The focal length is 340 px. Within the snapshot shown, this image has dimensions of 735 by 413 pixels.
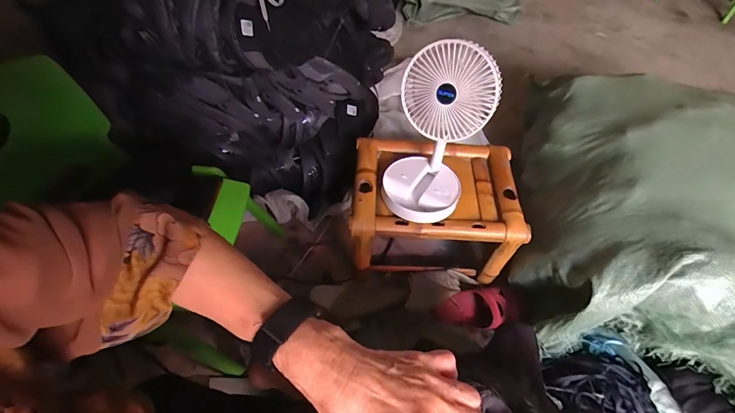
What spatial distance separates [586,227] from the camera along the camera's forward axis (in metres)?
0.65

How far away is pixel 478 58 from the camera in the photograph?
0.54 meters

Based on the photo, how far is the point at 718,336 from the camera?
1.829 feet

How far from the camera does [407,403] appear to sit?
236 millimetres

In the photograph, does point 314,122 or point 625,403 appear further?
point 314,122

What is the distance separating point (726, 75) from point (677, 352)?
1721 mm

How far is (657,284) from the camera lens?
545 mm

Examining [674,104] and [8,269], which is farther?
[674,104]

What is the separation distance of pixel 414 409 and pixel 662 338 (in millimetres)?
691

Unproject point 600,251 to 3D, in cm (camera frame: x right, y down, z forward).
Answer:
(42.1, 8.1, 61.8)

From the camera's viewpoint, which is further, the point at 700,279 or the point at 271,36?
the point at 271,36

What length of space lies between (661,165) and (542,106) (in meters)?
0.42

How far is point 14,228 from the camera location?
8.40 inches

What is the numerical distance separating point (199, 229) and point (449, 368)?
0.24 metres

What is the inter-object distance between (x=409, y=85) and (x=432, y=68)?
4.7cm

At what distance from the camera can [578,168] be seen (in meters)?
0.78

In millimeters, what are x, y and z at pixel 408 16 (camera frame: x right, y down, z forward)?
(213, -990, 1776)

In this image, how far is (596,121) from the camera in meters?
0.82

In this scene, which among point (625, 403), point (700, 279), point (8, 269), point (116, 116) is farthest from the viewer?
point (116, 116)

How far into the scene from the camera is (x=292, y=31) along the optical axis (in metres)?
0.74

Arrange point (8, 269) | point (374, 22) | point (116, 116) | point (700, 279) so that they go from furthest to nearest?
point (374, 22) → point (116, 116) → point (700, 279) → point (8, 269)

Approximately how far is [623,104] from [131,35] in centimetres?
102.6

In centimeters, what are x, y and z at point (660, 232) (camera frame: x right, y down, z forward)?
(51.8, 4.6, 60.3)
